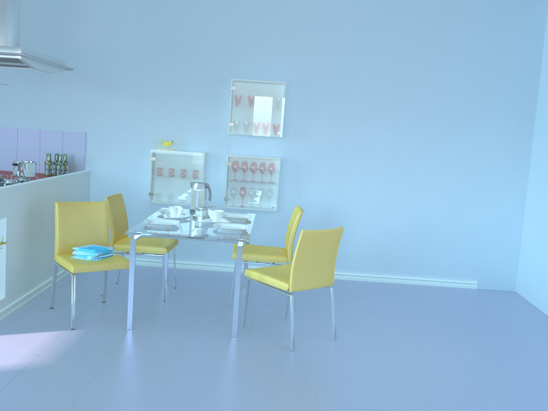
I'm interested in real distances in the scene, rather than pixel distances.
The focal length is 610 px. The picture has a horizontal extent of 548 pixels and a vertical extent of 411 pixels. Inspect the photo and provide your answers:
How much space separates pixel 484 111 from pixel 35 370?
3975 mm

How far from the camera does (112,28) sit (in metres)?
5.04

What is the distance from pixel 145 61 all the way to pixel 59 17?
80 centimetres

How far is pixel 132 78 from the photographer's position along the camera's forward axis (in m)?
5.09

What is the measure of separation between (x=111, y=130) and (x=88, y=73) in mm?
514

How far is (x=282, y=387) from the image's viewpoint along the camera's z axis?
117 inches

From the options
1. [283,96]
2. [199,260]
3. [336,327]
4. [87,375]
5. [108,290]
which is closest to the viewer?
[87,375]

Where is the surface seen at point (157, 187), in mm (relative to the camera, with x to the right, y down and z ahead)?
(-974, -149, 5046)

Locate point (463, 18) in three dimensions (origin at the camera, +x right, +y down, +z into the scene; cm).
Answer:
(157, -155, 502)

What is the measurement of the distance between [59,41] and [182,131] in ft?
4.18

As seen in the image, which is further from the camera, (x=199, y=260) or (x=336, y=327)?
(x=199, y=260)

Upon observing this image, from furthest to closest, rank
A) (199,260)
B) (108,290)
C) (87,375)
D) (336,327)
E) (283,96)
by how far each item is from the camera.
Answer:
(199,260)
(283,96)
(108,290)
(336,327)
(87,375)

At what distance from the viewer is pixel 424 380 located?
10.4 feet

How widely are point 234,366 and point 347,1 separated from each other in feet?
10.6

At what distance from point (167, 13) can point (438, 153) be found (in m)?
2.56

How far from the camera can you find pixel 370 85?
16.7ft

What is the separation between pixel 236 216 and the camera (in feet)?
14.6

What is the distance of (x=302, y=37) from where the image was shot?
505 cm

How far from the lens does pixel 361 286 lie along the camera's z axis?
5.09m

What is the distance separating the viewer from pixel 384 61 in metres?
5.07

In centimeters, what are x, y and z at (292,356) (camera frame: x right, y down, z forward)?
(10, 84, 338)

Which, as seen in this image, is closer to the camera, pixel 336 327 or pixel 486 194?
pixel 336 327

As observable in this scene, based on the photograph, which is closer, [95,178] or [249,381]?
[249,381]
